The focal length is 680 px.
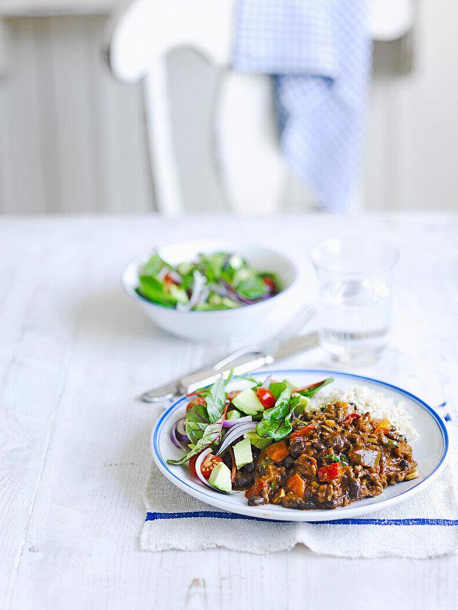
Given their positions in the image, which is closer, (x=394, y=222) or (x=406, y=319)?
(x=406, y=319)

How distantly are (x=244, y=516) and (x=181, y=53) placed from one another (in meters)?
2.12

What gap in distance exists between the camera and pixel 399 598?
0.54m

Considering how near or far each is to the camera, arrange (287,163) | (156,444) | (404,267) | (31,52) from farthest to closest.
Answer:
(31,52) → (287,163) → (404,267) → (156,444)

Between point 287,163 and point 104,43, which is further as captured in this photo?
point 287,163

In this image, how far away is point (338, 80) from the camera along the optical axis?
180 cm

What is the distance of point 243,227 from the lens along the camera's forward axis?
1446 mm

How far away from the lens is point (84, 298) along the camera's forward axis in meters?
1.17

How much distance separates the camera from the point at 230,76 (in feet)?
5.51

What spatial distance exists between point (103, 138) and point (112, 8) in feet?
1.77

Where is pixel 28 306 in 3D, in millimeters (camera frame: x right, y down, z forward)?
(-340, 3, 1148)

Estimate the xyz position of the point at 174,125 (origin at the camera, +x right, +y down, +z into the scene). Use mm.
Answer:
(-206, -683, 2570)

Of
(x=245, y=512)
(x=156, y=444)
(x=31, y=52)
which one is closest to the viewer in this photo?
(x=245, y=512)

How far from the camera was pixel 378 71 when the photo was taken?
2534 mm

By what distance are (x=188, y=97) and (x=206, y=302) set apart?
5.54 feet

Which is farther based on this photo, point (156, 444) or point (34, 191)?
point (34, 191)

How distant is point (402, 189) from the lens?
2.72 m

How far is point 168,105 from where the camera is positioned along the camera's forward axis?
2494 mm

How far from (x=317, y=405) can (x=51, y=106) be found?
215cm

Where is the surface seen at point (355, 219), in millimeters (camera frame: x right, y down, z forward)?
(275, -185, 1468)

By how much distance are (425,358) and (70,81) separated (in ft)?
6.49

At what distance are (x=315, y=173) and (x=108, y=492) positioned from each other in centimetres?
139

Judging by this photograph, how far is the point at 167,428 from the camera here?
732 mm
